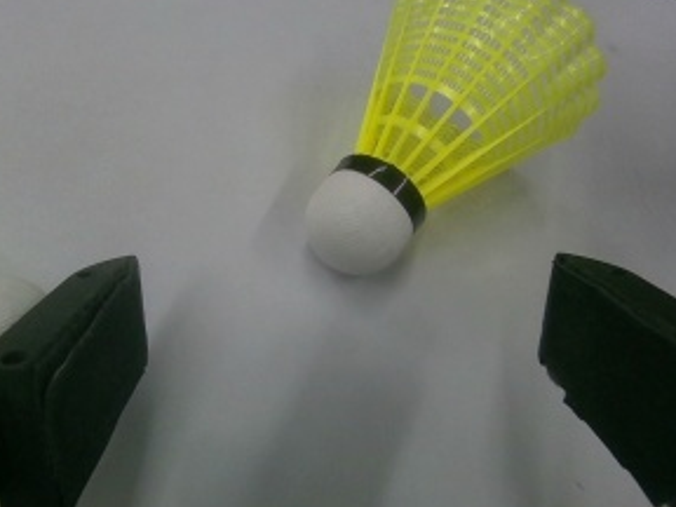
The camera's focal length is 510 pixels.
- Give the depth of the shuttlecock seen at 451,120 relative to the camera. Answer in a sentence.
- The shuttlecock seen at 451,120 appears at a camera distance of 12.8 cm.
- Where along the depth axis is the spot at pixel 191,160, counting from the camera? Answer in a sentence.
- The spot at pixel 191,160 lies at roughly 14.7 cm from the camera.
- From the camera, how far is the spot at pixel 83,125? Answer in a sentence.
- The distance between the lens and the spot at pixel 83,125 is 14.4 cm.
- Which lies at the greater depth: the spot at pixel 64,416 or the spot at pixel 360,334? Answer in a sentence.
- Checking the spot at pixel 64,416 against the spot at pixel 360,334, the farther from the camera turns out to be the spot at pixel 360,334.
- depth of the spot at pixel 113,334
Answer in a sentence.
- In this image, the depth of the spot at pixel 113,334 is roughly 7.7 cm.
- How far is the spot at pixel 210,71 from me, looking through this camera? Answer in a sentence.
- Seen from the camera, the spot at pixel 210,71 lies at a depth of 17.1 cm.
